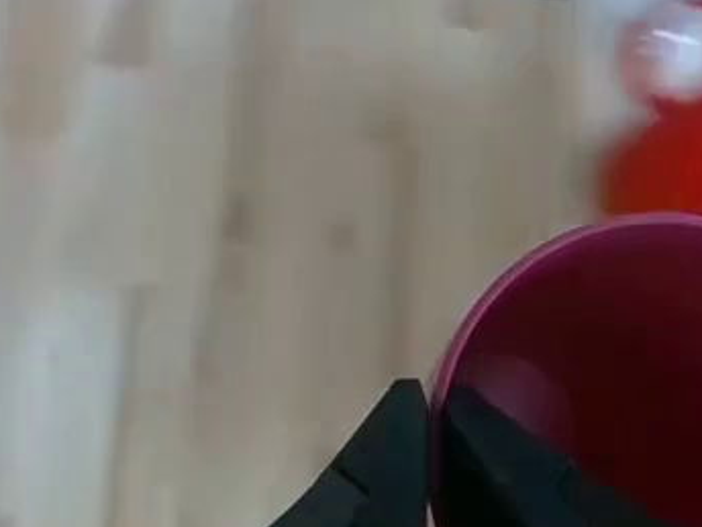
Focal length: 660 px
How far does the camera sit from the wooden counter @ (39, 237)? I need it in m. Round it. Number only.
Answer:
0.39
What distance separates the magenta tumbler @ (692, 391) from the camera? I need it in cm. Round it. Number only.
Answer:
13
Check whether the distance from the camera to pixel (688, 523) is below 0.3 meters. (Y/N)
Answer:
Y
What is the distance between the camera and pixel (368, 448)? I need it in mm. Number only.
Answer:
78
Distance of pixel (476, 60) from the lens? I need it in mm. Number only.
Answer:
482
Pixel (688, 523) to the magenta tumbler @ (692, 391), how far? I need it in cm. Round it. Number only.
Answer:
3
